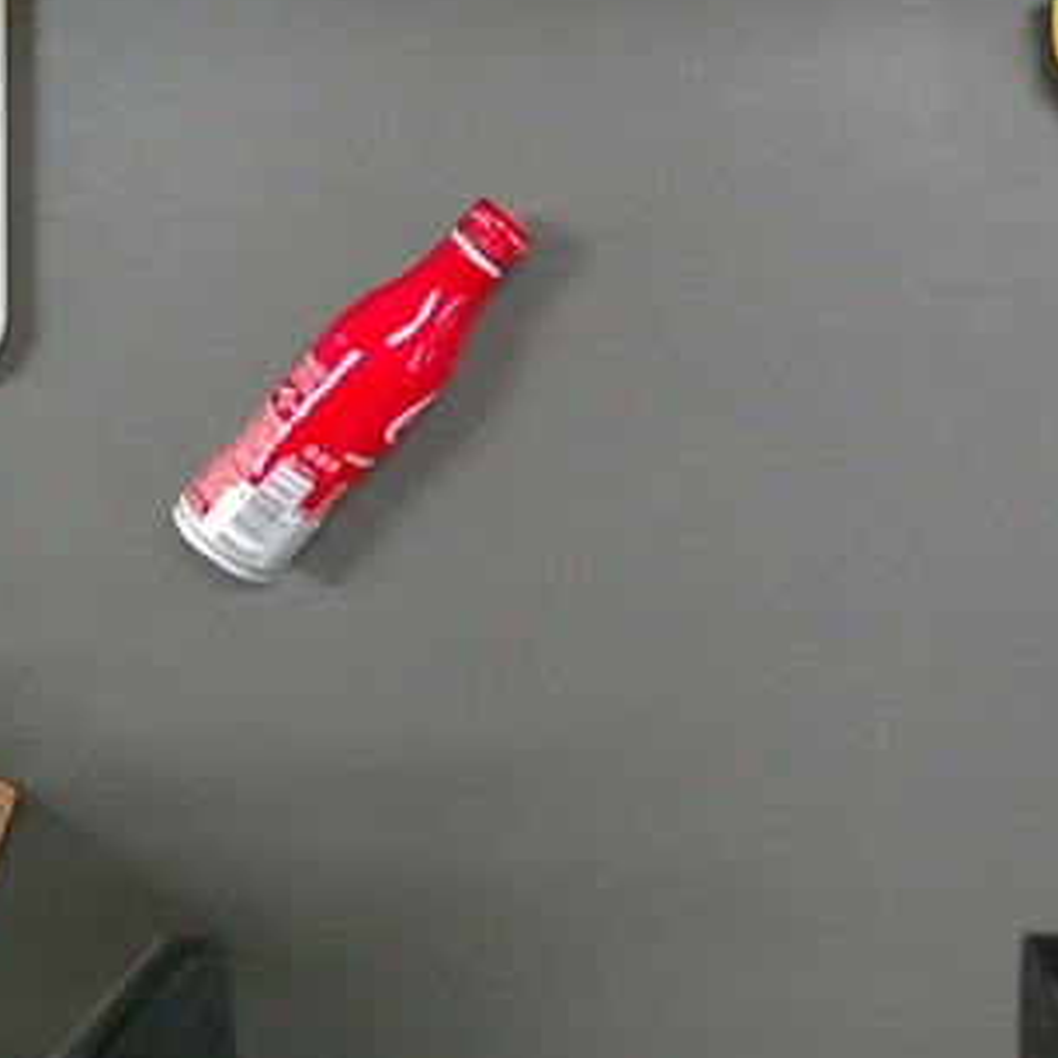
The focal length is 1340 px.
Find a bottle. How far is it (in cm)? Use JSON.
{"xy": [359, 386], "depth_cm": 52.6}
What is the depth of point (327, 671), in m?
0.60
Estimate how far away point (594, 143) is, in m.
0.57
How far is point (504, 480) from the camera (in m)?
0.59
